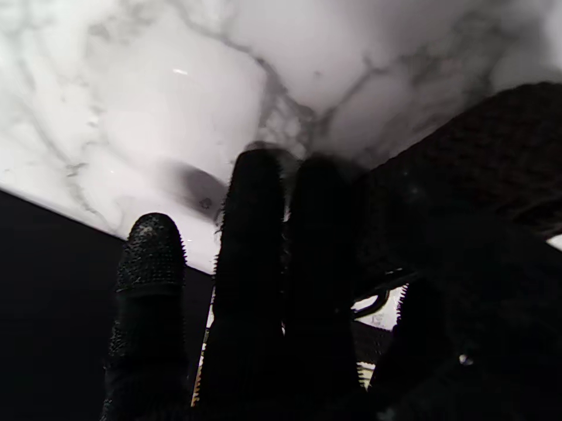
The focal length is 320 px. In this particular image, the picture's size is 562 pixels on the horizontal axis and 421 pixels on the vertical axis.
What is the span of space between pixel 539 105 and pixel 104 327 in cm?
19.1

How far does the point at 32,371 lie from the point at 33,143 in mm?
91

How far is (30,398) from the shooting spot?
13.2cm

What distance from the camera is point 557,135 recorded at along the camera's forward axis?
0.240ft

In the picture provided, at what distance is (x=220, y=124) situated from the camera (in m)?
0.11

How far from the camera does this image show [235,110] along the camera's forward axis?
10.2 centimetres

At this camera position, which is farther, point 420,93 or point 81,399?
point 81,399

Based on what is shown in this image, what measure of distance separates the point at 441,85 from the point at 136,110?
3.65 inches

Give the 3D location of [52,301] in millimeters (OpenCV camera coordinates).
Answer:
(-101, 41, 149)

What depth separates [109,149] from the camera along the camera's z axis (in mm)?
121

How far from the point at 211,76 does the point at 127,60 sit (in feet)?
0.07

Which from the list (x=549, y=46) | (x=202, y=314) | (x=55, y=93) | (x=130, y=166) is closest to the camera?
(x=549, y=46)

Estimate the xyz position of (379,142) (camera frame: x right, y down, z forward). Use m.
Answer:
(0.034, -0.023, 0.107)

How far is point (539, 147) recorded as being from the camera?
7.4 cm

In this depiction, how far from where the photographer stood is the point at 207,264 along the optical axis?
196 mm

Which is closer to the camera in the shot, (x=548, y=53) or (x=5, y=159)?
(x=548, y=53)

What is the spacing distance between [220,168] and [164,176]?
24mm

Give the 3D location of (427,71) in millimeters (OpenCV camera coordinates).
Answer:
(40, -38, 85)

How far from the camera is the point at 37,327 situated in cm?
14.2

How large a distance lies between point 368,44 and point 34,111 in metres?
0.11

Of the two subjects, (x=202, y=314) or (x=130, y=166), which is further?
(x=202, y=314)

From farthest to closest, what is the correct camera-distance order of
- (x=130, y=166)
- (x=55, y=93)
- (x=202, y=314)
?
(x=202, y=314) > (x=130, y=166) > (x=55, y=93)

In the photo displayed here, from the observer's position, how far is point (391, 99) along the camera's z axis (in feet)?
0.30
